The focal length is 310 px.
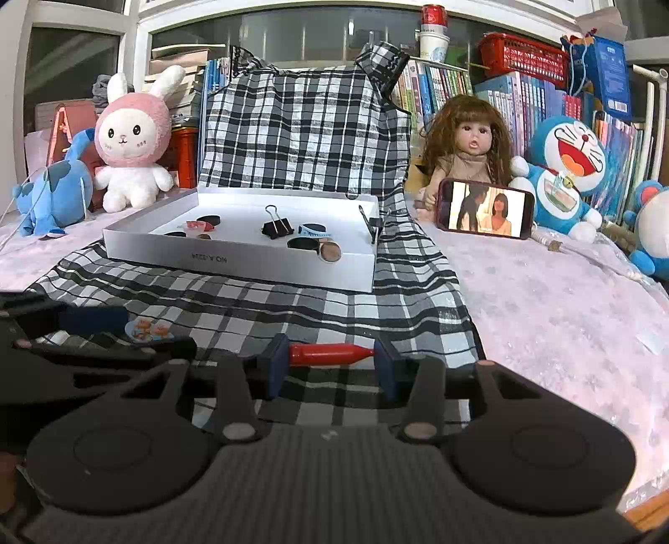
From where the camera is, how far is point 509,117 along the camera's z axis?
52.4 centimetres

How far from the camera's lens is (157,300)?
0.774 ft

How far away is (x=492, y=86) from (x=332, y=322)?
670mm

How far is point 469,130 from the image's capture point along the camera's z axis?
455mm

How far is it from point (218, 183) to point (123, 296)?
14.76 inches

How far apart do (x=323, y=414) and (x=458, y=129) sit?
19.35 inches

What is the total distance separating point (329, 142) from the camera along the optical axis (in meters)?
0.549

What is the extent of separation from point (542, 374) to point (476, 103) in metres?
0.454

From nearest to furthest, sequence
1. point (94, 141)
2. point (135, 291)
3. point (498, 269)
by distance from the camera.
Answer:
point (135, 291), point (498, 269), point (94, 141)

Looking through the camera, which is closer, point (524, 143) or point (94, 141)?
point (94, 141)

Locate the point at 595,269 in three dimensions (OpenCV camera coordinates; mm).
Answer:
(384, 5, 331)

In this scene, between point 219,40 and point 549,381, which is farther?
point 219,40

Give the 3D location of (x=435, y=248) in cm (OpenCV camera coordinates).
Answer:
(12.2, -2.0, 35.0)

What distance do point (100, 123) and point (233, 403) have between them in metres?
0.640

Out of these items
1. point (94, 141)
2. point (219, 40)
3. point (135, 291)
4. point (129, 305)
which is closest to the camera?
point (129, 305)

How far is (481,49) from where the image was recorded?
571 mm

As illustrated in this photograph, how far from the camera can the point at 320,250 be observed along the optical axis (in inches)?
12.43

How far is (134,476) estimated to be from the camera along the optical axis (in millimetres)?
37

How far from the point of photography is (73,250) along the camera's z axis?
0.323 metres

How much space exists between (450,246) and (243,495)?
0.392 meters

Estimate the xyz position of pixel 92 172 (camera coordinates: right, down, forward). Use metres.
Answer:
(-0.501, -0.198, 0.494)

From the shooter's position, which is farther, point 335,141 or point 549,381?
point 335,141

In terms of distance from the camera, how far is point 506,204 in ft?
1.420
